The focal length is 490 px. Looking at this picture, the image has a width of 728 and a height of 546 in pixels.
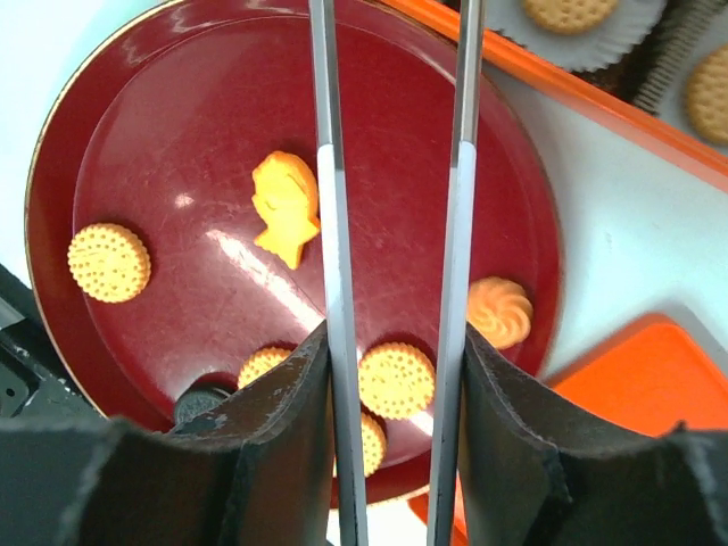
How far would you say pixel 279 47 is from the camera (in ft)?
0.846

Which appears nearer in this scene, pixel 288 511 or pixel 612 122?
pixel 288 511

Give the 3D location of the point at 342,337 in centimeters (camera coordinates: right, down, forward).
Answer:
(-0.5, 1.5, 11.8)

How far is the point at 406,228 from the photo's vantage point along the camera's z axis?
0.901 ft

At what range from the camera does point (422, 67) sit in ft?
0.819

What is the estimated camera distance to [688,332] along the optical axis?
268 mm

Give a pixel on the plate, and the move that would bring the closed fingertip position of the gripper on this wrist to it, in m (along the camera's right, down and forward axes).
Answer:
(178,138), offset (-0.114, -0.092, 0.133)

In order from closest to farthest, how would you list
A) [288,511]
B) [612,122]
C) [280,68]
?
[288,511]
[612,122]
[280,68]

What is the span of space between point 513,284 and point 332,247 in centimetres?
17.8

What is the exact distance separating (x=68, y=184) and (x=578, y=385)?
0.319 metres

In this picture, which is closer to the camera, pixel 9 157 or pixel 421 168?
pixel 421 168

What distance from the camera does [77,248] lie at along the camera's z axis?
0.299 metres

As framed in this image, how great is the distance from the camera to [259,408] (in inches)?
3.27

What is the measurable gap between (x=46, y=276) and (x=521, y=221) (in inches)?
10.92

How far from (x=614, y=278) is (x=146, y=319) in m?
0.285

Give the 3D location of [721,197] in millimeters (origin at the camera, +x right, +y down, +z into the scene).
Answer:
(191, -40, 245)

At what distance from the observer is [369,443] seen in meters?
0.306

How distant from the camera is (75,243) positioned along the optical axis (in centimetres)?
29.9
